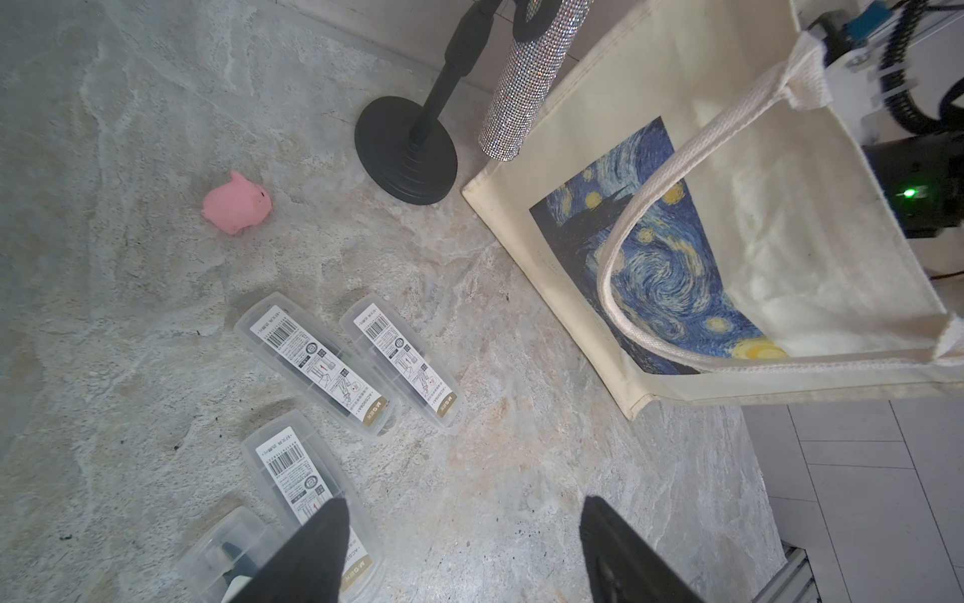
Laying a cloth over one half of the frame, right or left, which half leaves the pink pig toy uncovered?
right
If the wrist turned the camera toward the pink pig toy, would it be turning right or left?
left
